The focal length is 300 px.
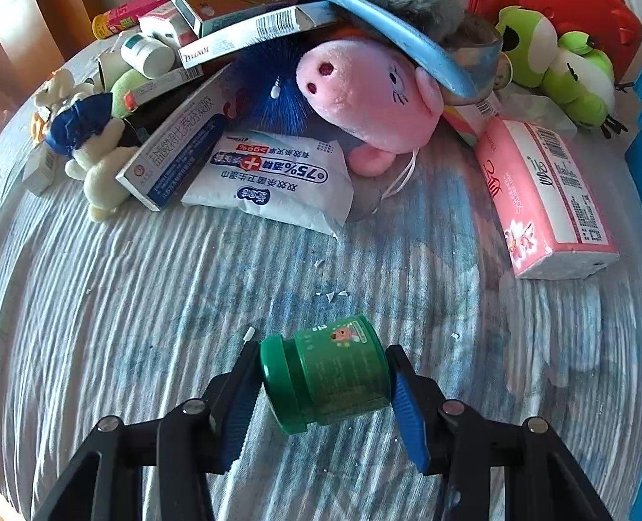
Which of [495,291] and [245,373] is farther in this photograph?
[495,291]

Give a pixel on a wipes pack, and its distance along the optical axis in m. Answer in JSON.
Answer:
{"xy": [272, 178], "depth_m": 0.181}

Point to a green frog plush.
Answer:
(560, 61)

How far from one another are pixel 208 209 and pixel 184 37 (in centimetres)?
15.6

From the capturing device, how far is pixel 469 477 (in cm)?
4.5

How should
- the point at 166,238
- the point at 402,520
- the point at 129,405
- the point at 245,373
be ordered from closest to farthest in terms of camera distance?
the point at 245,373
the point at 402,520
the point at 129,405
the point at 166,238

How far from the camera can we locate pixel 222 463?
0.06m

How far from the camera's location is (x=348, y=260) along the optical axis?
0.18m

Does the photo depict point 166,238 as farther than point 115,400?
Yes

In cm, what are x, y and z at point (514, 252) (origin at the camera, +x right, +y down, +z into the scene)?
(13.1, -0.7, 17.3)

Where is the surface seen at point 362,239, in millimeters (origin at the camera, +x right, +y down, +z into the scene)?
(26, -13, 188)

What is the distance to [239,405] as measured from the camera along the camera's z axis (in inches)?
3.11

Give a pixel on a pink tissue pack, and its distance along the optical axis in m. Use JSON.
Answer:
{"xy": [550, 198], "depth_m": 0.147}

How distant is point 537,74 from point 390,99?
0.984 feet

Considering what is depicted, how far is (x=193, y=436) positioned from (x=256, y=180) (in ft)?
0.50

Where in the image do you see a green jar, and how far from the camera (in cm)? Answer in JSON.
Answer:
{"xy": [329, 373], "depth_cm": 9.6}

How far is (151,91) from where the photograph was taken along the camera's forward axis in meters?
0.20

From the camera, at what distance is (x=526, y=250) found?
0.523 ft

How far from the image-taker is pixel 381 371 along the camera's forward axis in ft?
0.32

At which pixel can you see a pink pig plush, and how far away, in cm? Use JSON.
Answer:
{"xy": [365, 86], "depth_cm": 14.0}

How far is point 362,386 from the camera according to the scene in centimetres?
9.5

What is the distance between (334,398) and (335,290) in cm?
8.7
